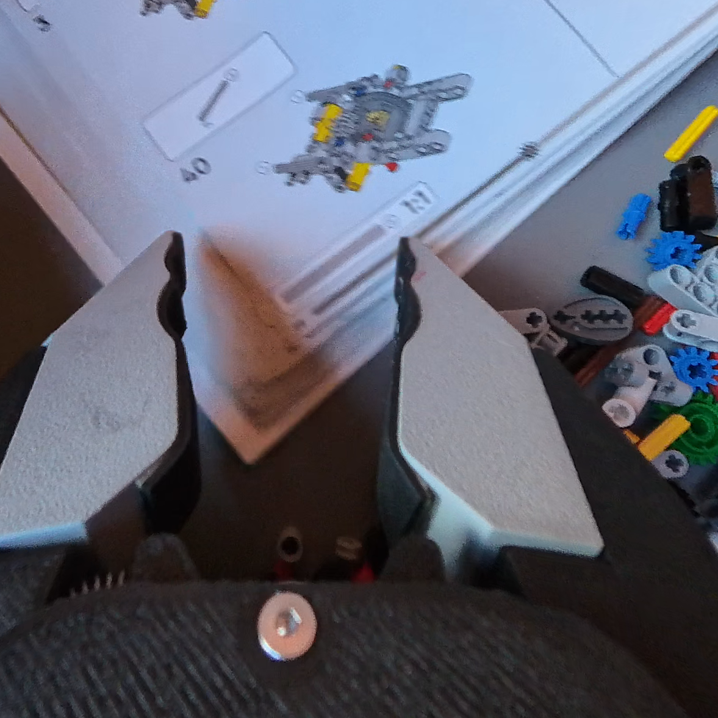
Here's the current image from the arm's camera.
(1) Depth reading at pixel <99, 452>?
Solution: Its depth is about 70 mm.
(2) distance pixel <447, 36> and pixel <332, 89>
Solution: Estimated: 42 mm.
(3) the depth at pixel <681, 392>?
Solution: Approximately 161 mm.
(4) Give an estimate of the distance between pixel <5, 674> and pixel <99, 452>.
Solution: Straight line: 28 mm.
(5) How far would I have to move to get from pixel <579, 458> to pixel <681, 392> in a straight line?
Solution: Approximately 102 mm.
